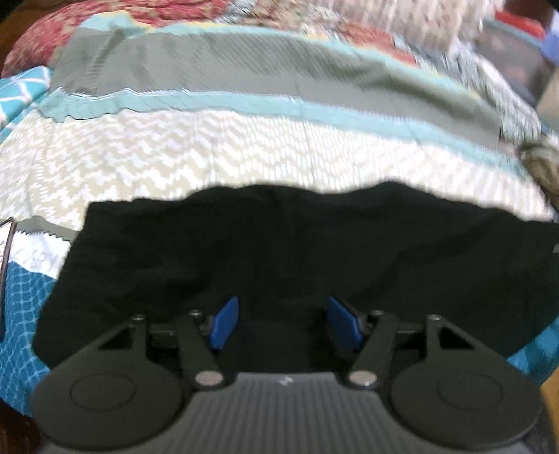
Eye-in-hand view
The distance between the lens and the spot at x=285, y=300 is 18.1 centimetres.
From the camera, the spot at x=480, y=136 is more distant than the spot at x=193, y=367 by 48.3 centimetres.
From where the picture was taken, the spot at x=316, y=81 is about 50.9 centimetres away.
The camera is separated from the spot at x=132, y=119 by 33.0 centimetres.
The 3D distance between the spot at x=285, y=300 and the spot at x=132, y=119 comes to 37.1 centimetres.
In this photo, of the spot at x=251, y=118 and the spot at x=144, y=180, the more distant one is the spot at x=251, y=118.
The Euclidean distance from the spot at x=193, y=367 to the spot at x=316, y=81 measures 60.2 centimetres.
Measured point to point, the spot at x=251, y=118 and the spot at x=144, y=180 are 20.1 centimetres apart.
